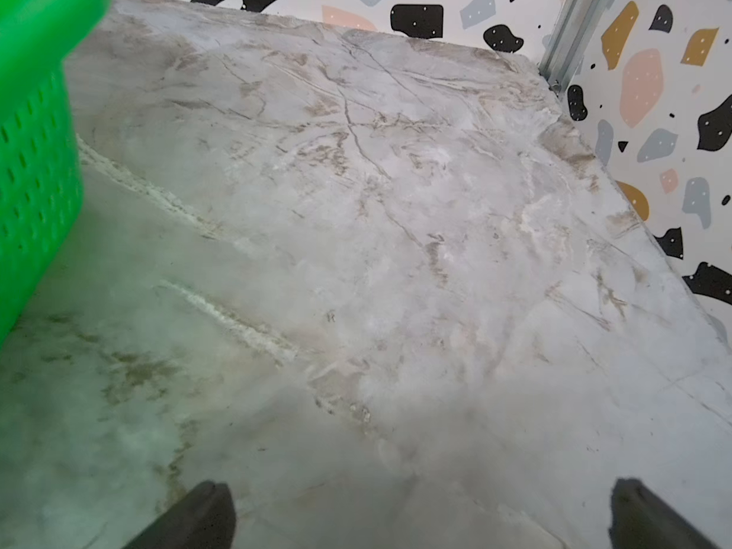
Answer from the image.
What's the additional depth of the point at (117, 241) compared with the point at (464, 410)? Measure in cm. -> Approx. 3.2cm
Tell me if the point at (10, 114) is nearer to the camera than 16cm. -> Yes
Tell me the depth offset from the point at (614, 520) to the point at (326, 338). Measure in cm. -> Approx. 9.7cm
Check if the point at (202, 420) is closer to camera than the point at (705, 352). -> Yes
